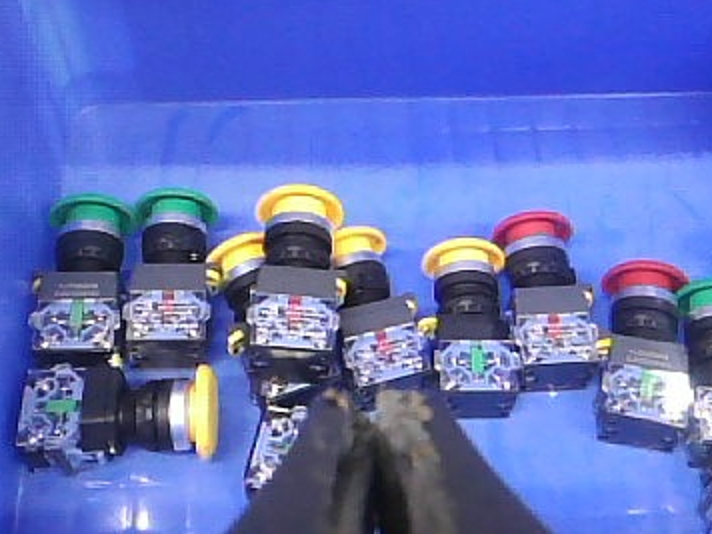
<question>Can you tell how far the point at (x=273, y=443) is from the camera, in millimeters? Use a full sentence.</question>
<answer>The range from the camera to the point at (x=273, y=443) is 387 mm.</answer>
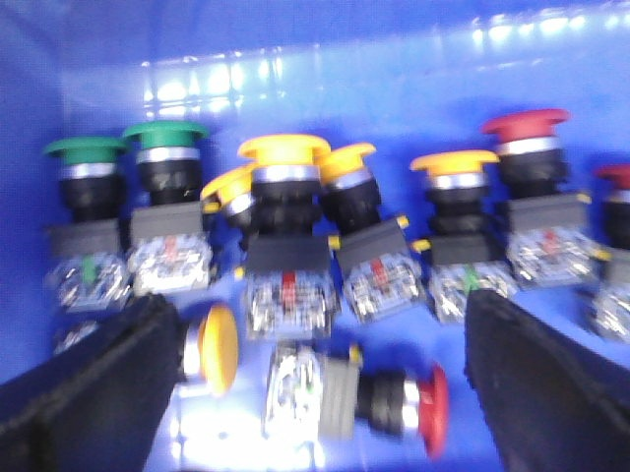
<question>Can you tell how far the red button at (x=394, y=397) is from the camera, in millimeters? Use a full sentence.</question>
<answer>The range from the camera to the red button at (x=394, y=397) is 209 mm.</answer>
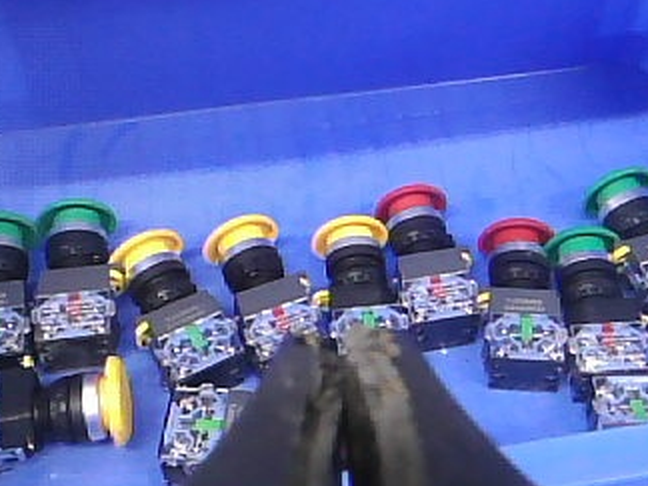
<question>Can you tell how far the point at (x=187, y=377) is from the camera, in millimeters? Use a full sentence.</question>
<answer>The range from the camera to the point at (x=187, y=377) is 426 mm.</answer>
